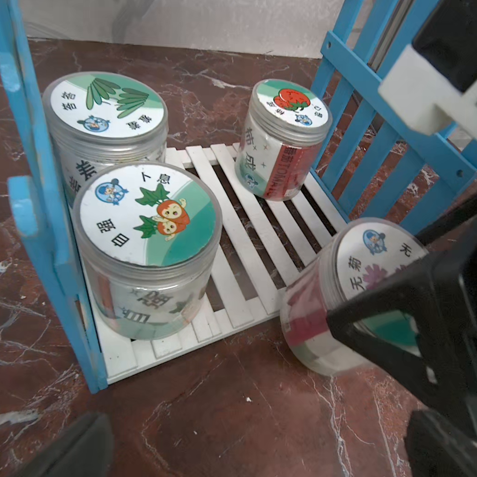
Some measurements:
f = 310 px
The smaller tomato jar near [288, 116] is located 25.9 cm from the end effector's fingertips.
